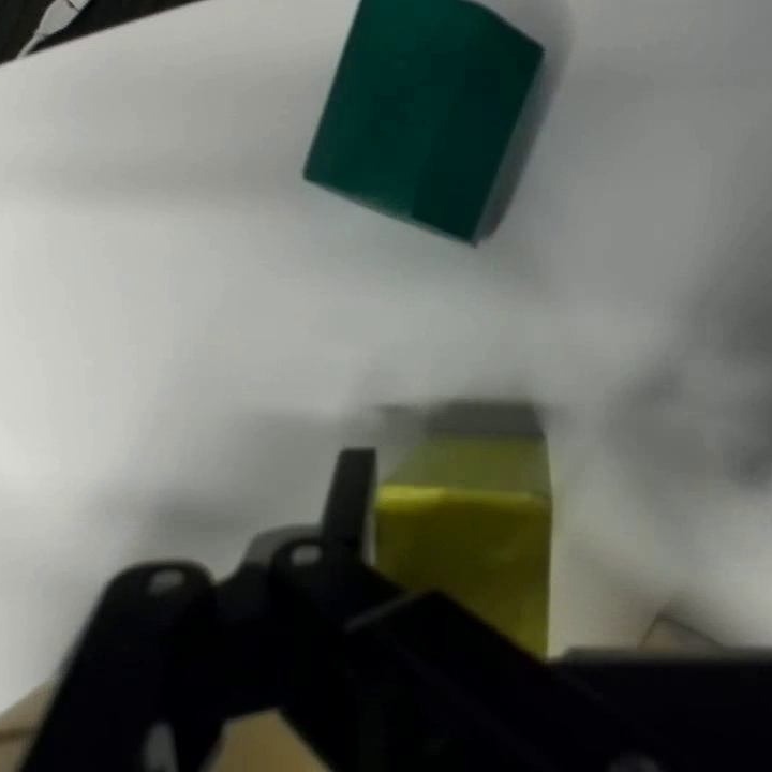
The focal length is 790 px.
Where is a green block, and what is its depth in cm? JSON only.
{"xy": [438, 68], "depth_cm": 14.9}
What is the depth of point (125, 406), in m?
0.198
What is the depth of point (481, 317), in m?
0.186
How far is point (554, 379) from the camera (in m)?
0.185
